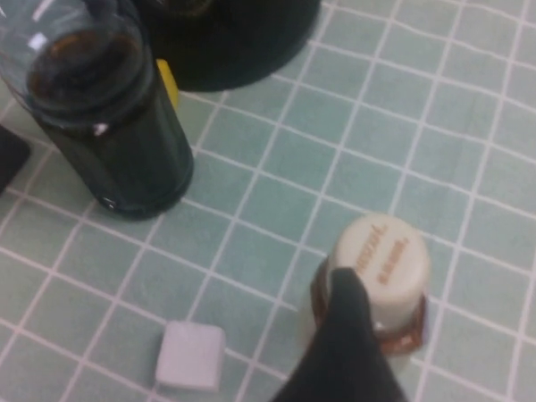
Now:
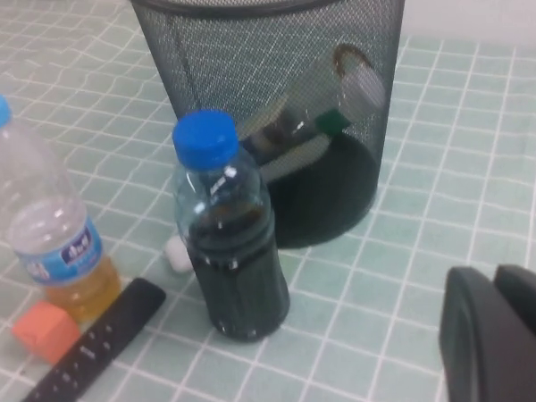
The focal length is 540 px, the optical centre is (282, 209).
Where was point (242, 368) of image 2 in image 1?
[129, 252]
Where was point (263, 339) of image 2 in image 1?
[158, 215]
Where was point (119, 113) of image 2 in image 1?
out of view
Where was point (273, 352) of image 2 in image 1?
[170, 232]
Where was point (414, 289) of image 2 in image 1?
[351, 159]
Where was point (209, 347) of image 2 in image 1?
[88, 222]
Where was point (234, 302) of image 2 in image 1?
[108, 180]
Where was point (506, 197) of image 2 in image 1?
[483, 35]
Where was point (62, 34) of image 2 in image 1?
out of view
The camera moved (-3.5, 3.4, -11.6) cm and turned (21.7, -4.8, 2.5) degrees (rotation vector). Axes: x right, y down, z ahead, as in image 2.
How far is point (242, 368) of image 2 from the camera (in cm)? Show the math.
Match in image 1: (129, 252)
Lens distortion: small
Corrected for the turn = (129, 252) rotated by (-21.7, 4.8, -2.5) degrees = (170, 479)
Shift in y = 479 − 368 = 111 px
Pixels from centre = 479 − 209 = 270 px
Depth = (focal length × move down − pixels from centre × move ahead) ÷ shift = (540 × 3.4 − 270 × (-11.6)) ÷ 111 = (1836 − (-3132)) ÷ 111 = 4968 ÷ 111 = 44.8 cm
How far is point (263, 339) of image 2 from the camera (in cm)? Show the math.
Match in image 1: (158, 215)
Lens distortion: small
Corrected for the turn = (158, 215) rotated by (-21.7, 4.8, -2.5) degrees = (202, 434)
Shift in y = 434 − 339 = 95 px
Pixels from centre = 434 − 209 = 225 px
Depth = (focal length × move down − pixels from centre × move ahead) ÷ shift = (540 × 3.4 − 225 × (-11.6)) ÷ 95 = (1836 − (-2610)) ÷ 95 = 4446 ÷ 95 = 46.8 cm
